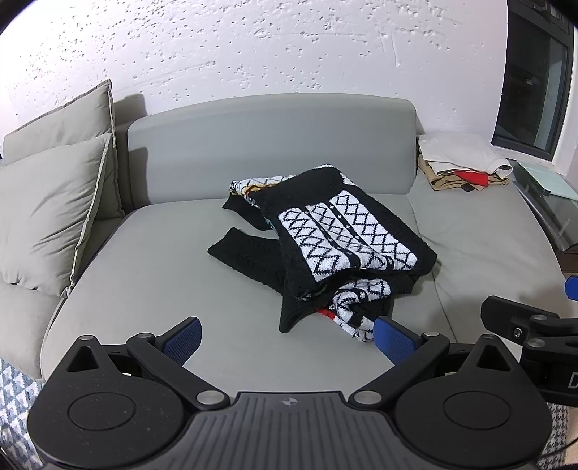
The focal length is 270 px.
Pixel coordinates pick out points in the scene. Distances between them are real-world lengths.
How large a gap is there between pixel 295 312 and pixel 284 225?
13.0 cm

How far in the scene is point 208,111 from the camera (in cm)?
62.7

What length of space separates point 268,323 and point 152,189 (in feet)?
1.914

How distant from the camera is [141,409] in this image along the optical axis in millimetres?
50

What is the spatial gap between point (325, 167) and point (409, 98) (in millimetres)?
430

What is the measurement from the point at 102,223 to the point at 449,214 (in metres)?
0.947

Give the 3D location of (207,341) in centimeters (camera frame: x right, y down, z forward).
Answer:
(-13.3, 13.0, 39.4)

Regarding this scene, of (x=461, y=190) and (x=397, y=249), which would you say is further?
(x=461, y=190)

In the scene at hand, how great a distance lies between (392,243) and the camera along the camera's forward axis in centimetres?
38.4

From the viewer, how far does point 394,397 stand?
0.062 meters

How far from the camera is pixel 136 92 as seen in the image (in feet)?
2.160

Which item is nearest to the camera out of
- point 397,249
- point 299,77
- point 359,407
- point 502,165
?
point 359,407

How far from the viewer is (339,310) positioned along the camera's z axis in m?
0.343

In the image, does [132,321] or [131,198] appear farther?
[131,198]

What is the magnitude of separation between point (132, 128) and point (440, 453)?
0.935m

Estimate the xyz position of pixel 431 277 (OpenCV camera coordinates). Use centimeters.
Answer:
(26.3, 3.8, 46.1)

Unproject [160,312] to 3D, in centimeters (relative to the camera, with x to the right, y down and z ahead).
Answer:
(-23.7, 9.9, 43.8)

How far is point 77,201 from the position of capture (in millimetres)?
521

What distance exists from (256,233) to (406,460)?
1.788 ft

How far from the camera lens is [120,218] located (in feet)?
2.322

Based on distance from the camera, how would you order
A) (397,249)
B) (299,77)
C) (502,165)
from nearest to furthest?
1. (397,249)
2. (502,165)
3. (299,77)

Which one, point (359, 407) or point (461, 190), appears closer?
point (359, 407)

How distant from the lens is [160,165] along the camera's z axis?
68.9 cm
